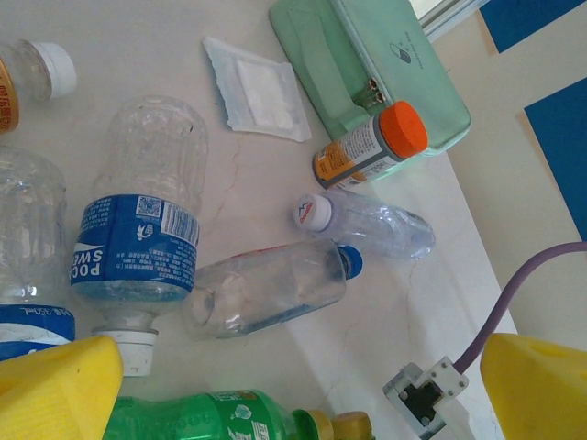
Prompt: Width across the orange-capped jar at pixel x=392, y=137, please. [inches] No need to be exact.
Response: about 2 in

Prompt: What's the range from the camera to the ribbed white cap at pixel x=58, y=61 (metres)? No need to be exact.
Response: about 0.20 m

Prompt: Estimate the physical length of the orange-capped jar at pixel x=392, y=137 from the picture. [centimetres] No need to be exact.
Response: about 12 cm

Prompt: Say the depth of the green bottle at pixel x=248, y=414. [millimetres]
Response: about 193 mm

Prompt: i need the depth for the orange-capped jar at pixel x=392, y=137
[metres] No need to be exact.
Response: about 0.32 m

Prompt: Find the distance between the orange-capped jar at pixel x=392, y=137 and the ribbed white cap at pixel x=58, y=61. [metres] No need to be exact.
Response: about 0.25 m

